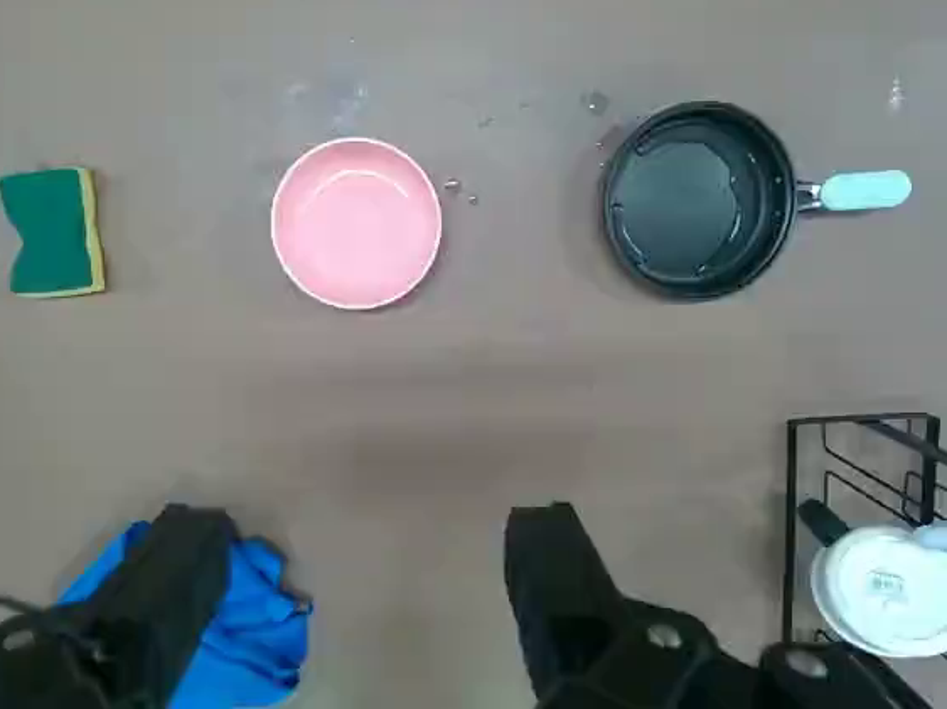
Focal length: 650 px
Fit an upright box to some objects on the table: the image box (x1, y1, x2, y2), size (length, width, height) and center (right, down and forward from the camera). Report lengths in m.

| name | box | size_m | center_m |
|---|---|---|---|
| pink plate | [271, 138, 441, 310] | [0.134, 0.132, 0.044] | [-0.095, -0.109, 0.535] |
| black frying pan | [602, 101, 910, 300] | [0.214, 0.163, 0.043] | [0.215, -0.143, 0.559] |

